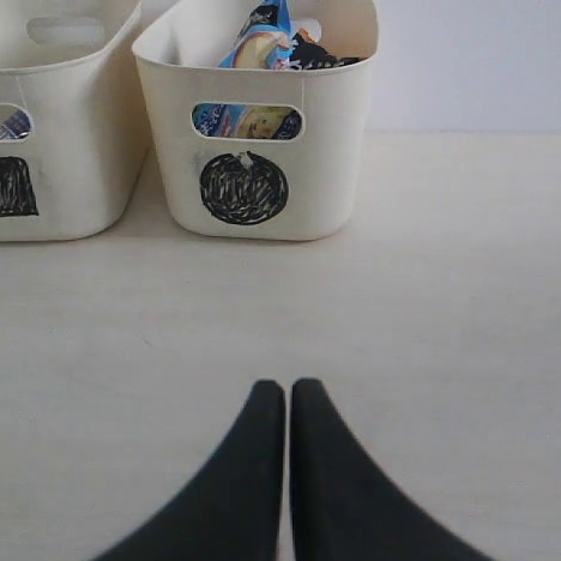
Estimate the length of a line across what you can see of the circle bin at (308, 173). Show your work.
Real size ≈ 15.8 cm
Edge pixels: (150, 120), (365, 120)
Size in pixels = 365 - 150 = 215 px
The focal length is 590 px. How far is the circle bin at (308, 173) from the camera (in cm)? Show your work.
Depth = focal length * real size / size in pixels = 590 * 15.8 / 215 = 43.4 cm
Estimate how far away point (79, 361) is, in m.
0.367
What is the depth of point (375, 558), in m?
0.062
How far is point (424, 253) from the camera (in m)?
0.464
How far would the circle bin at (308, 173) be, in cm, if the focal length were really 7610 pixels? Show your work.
Depth = focal length * real size / size in pixels = 7610 * 15.8 / 215 = 559.2 cm
